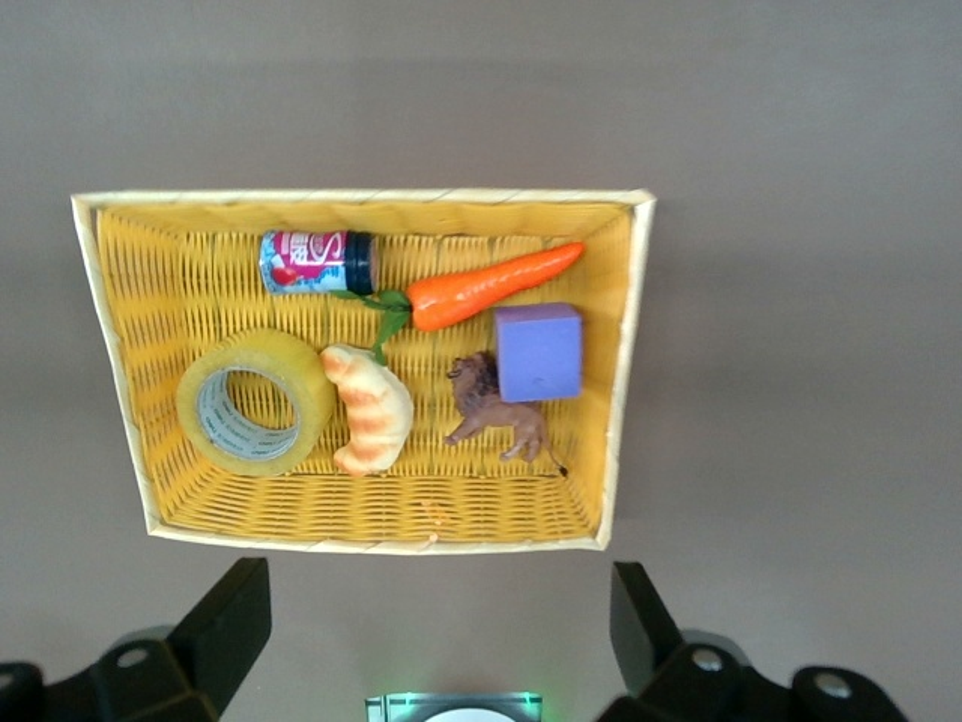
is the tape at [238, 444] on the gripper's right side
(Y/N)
N.
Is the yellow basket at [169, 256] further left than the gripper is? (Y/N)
Y.
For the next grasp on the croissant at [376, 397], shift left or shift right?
Left.
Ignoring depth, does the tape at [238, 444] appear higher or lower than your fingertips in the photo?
Higher.
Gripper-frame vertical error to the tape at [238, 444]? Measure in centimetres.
4.2 centimetres down.
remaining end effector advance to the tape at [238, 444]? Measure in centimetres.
30.9 centimetres.
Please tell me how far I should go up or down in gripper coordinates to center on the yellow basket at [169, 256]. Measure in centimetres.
10.9 centimetres up.
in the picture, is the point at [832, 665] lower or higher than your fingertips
Lower.
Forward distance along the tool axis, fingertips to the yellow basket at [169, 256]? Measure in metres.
0.307 metres.
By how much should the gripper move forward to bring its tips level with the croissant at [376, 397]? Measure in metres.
0.299 metres.
